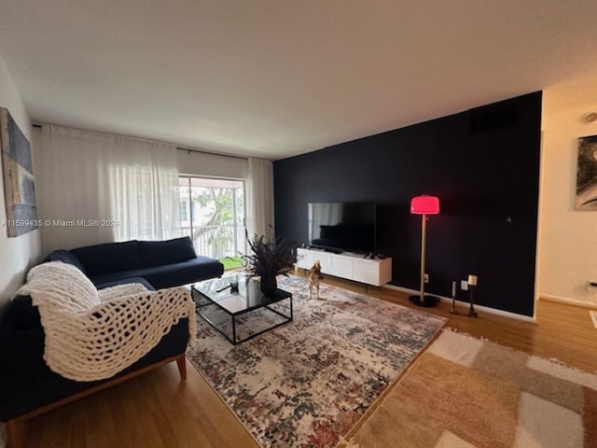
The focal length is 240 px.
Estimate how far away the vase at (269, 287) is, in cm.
265.8
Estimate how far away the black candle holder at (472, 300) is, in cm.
277.0
